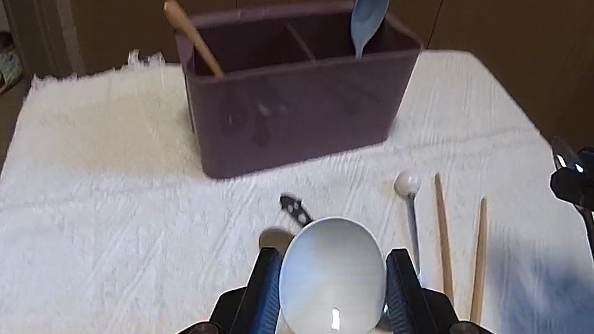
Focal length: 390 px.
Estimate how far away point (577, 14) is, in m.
0.701
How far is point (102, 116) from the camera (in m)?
0.339
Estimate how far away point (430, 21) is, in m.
0.787
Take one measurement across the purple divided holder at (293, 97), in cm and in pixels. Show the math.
Actual span: about 13.7 cm
Edges: (291, 4), (320, 156)
Span in the image = sqrt((320 - 291)^2 + (156 - 4)^2) = 155 px
